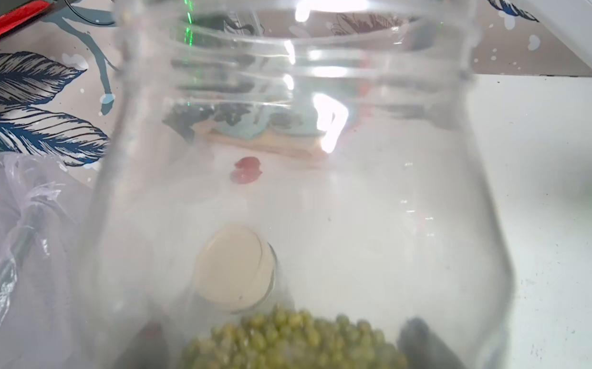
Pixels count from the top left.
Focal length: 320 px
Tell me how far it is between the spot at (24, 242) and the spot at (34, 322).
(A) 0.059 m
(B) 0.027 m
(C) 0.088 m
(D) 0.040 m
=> (D)
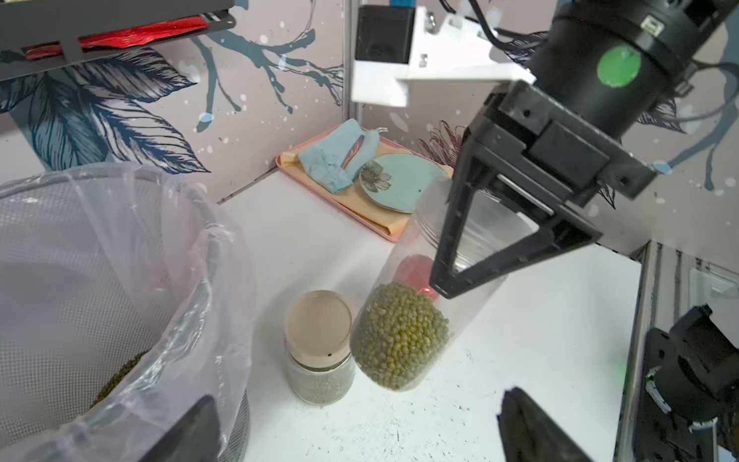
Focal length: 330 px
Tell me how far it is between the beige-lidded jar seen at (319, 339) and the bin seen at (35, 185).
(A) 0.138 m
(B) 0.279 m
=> (B)
